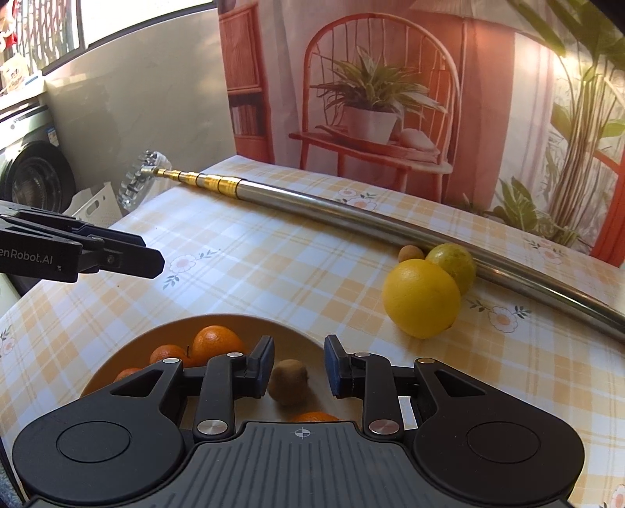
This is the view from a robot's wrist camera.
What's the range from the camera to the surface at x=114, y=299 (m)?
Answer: Around 0.262 metres
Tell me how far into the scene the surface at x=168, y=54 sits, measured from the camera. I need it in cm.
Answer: Around 84.9 centimetres
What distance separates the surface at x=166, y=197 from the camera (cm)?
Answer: Around 43.8 centimetres
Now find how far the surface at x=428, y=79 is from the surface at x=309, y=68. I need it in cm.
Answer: Around 31.2 centimetres
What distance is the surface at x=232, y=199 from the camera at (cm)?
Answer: Around 40.1 centimetres
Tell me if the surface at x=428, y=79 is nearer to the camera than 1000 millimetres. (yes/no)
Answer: Yes
